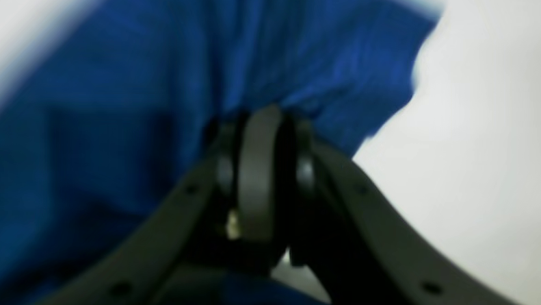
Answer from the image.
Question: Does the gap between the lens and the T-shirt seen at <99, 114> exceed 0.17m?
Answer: no

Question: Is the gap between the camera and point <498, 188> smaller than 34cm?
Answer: yes

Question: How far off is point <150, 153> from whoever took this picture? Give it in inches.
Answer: about 5.0in

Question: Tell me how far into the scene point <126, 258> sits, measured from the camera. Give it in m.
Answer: about 0.068m

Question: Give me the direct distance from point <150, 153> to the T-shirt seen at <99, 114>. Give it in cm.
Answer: about 2.0cm

